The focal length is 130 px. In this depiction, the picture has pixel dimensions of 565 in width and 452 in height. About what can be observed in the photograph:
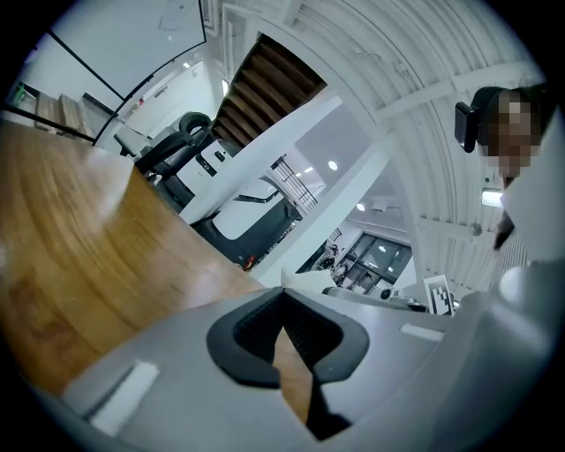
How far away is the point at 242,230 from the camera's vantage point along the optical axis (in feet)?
4.499

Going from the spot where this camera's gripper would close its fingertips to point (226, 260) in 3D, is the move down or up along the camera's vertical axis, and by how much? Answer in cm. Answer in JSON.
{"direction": "down", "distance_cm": 10.0}

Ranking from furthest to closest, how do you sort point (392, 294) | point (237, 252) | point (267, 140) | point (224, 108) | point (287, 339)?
point (224, 108)
point (237, 252)
point (267, 140)
point (287, 339)
point (392, 294)

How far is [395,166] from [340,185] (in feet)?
3.472

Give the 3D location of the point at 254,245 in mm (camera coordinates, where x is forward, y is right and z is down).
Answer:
(1420, -306, 230)

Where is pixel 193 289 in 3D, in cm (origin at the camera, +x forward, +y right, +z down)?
(27.0, -21.5, 15.6)

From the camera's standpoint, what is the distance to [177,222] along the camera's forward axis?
0.424m

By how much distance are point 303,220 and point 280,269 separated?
52.0cm

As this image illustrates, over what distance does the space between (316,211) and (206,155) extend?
63.63 inches

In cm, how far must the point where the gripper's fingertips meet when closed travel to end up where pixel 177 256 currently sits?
35.6

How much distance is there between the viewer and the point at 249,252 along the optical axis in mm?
1409

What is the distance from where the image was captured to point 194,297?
25.0cm

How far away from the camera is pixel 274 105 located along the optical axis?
5.833 feet

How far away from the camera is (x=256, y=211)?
4.580ft

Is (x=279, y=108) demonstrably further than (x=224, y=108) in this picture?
No

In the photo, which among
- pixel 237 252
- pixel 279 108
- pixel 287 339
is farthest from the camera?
pixel 279 108

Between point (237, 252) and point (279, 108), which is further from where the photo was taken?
point (279, 108)

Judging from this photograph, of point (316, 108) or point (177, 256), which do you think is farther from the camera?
point (316, 108)

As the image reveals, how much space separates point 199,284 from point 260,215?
3.738ft

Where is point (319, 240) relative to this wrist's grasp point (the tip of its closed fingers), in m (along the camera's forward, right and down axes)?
(1.030, 0.309, 0.086)

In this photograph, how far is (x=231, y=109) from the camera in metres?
2.100

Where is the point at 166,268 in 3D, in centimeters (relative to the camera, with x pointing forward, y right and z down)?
(24.1, -26.8, 10.2)

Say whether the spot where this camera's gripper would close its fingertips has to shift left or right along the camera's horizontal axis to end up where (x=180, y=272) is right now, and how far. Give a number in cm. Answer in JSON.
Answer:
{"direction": "left", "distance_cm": 26.2}

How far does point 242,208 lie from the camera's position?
137.5 centimetres

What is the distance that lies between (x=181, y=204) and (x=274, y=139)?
141.4cm

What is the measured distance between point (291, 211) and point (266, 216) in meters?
0.299

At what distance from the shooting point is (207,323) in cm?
5.3
